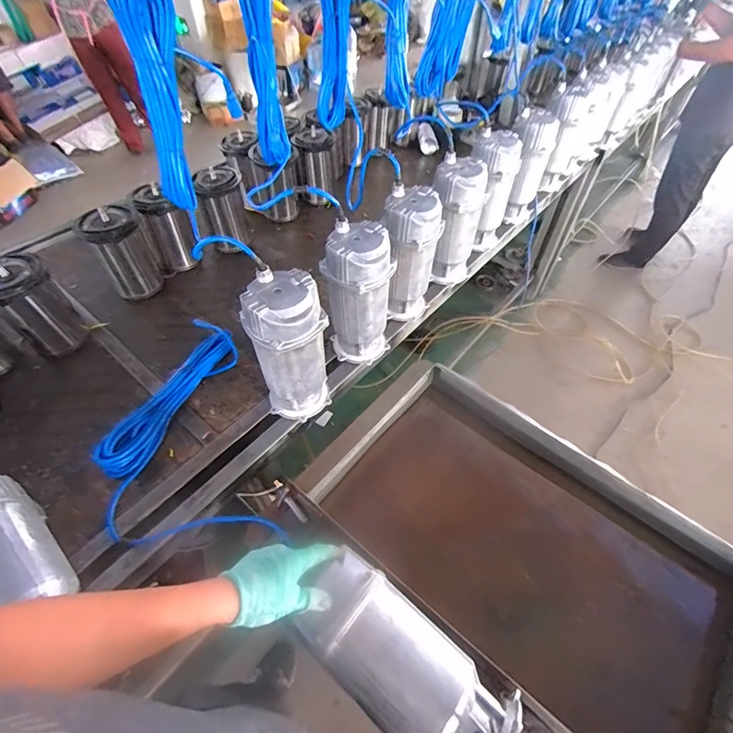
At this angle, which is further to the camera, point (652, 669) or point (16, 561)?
point (652, 669)

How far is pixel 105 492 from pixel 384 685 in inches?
23.23

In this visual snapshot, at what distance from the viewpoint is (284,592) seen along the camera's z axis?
49.1 cm

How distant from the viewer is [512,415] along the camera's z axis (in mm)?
904

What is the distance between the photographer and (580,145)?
147.0cm

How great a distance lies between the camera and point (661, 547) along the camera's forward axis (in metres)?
0.75

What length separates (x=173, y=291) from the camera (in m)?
1.11

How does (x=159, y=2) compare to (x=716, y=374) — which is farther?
(x=716, y=374)

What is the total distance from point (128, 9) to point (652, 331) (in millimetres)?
2443

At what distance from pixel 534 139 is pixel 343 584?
1228 mm

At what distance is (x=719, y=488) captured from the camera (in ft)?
5.41

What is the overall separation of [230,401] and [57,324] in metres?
0.46

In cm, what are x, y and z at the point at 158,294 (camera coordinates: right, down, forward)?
(-58.1, -20.2, 111.3)

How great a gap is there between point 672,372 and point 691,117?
1.27 m

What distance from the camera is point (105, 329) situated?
996 millimetres

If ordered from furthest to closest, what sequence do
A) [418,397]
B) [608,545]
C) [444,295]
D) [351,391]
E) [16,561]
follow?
[351,391]
[444,295]
[418,397]
[608,545]
[16,561]

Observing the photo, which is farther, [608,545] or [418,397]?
[418,397]

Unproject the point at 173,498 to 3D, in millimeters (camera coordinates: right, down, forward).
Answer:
(-358, 244, 739)

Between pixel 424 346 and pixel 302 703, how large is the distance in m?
1.45

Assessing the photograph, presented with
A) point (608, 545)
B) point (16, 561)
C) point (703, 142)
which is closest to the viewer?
point (16, 561)

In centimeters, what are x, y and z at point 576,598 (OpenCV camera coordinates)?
(40.1, 44.3, 76.2)

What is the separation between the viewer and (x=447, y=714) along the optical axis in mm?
462

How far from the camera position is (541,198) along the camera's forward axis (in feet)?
4.77
